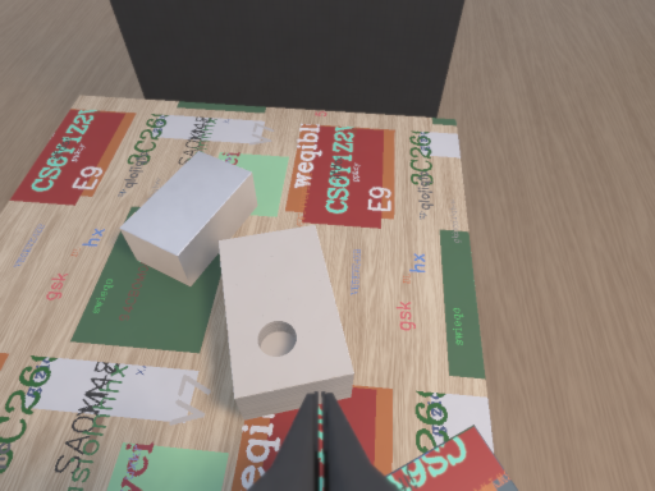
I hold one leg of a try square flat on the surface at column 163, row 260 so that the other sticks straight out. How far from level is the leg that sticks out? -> approx. 0 degrees
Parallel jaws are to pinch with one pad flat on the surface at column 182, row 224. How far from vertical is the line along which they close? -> approx. 0 degrees
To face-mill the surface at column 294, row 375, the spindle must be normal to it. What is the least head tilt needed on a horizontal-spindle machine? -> approx. 90 degrees
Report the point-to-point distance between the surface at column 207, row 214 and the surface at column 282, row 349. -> approx. 15.3cm
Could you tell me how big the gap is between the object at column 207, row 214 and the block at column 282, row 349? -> approx. 2.2cm
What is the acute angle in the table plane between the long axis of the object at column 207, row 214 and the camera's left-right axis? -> approx. 62 degrees
